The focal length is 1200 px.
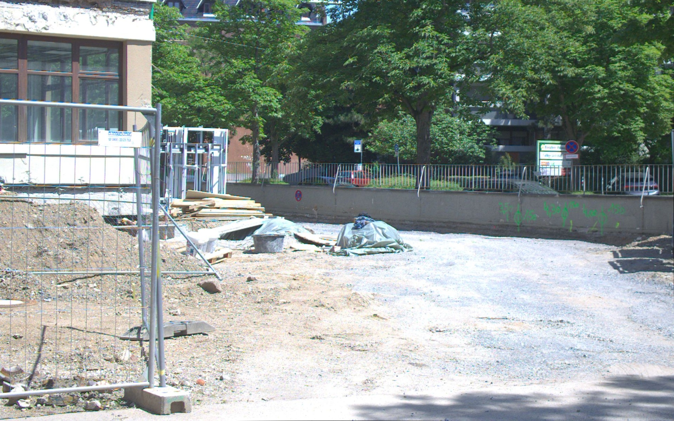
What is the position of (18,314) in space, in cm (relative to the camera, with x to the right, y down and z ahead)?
(-338, 115, 1285)

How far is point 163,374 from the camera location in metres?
9.51

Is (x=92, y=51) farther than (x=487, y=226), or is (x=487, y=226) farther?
(x=487, y=226)

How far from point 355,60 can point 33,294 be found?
1049 inches

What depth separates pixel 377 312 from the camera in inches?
558

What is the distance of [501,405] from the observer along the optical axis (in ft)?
27.9

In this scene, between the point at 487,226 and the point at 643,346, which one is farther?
the point at 487,226

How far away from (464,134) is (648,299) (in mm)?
55354

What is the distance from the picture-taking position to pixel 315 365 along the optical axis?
10.0m

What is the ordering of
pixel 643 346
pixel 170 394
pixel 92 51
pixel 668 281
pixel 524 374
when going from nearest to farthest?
1. pixel 170 394
2. pixel 524 374
3. pixel 643 346
4. pixel 668 281
5. pixel 92 51

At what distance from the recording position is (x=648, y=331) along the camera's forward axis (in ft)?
43.8

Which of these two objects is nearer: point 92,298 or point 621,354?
point 621,354

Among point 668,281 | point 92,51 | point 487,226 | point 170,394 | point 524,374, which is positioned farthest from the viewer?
point 487,226

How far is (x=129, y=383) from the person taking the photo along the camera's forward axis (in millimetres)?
9087

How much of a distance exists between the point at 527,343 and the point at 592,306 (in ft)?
11.9

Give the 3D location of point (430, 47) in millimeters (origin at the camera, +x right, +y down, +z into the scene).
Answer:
(2990, -4926, 37459)

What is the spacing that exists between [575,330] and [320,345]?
3627mm

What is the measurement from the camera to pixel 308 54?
3942 centimetres

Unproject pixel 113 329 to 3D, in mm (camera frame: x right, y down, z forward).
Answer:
(-2201, 1215, 11941)

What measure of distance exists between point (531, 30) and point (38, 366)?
96.2 feet

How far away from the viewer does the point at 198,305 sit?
14.2 m

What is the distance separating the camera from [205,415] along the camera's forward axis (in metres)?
7.88

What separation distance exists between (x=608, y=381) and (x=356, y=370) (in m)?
2.02
